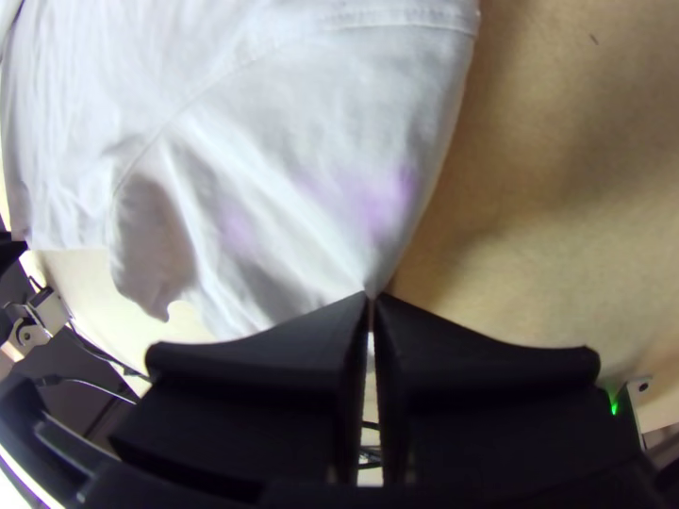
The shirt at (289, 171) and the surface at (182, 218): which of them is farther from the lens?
surface at (182, 218)
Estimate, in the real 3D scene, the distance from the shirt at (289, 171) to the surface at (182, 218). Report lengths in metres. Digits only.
0.073
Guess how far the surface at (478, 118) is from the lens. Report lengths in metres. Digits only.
0.090
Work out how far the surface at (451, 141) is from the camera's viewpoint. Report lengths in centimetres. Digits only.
9.7
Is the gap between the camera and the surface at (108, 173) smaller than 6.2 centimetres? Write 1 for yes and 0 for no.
0
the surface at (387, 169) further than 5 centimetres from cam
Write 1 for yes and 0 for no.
1
